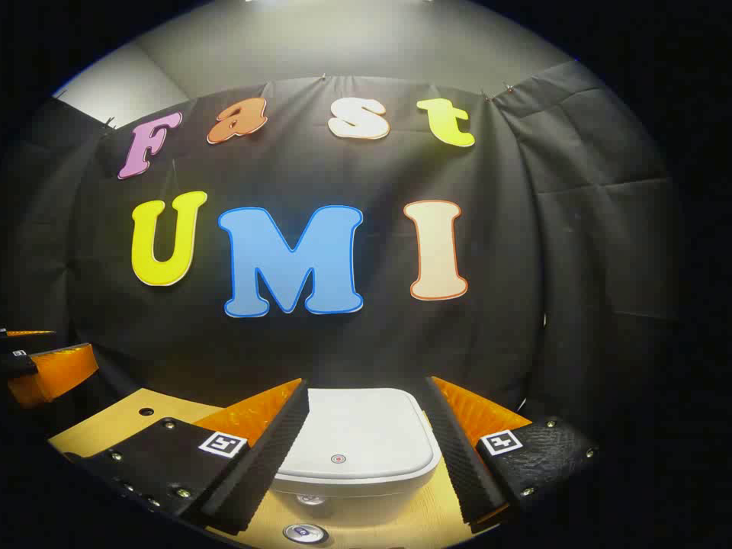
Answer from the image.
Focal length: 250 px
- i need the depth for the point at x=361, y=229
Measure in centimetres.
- 61.0 cm
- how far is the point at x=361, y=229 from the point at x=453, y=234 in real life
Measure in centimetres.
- 26.7 cm
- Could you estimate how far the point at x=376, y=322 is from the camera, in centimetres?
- 61.7 cm
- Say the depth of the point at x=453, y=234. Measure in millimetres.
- 660 mm
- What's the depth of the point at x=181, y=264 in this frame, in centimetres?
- 51.7 cm
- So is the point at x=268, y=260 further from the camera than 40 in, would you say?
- No
